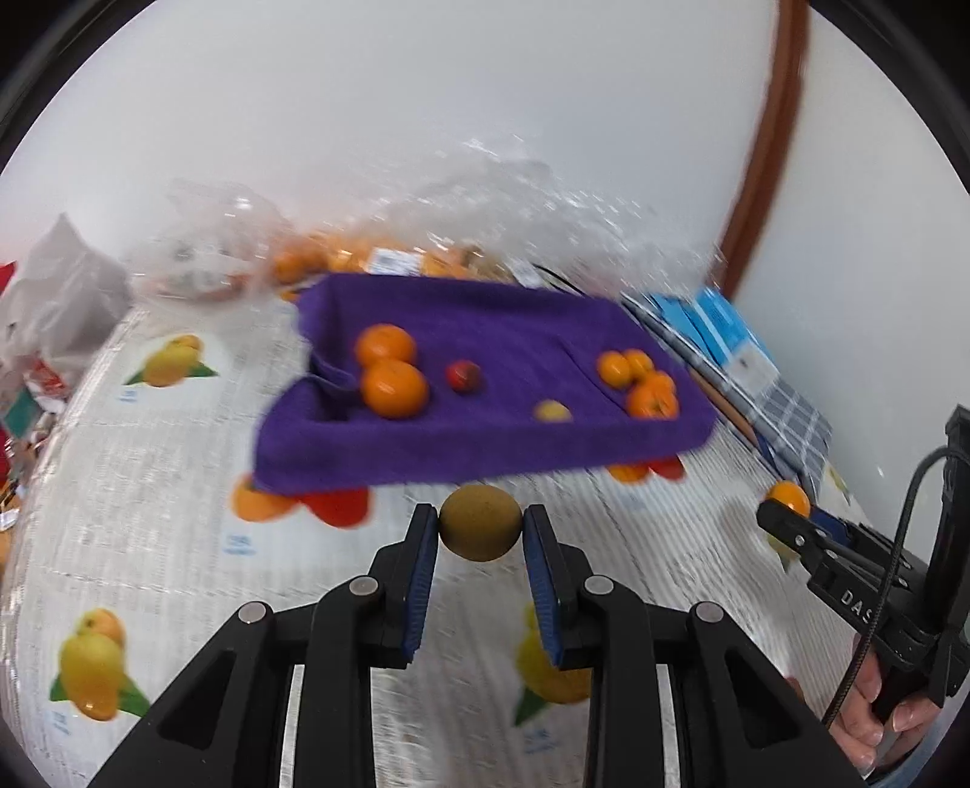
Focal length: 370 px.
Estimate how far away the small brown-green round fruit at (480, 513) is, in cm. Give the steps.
Actual size ≈ 2.6 cm
Edge pixels: (480, 484), (480, 562)
Size in pixels = 562 - 484 = 78 px
Depth = focal length × actual size / size in pixels = 370 × 2.6 / 78 = 12.3 cm
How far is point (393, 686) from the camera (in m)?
0.128
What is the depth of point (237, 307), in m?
0.302
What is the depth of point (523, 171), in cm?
42.9
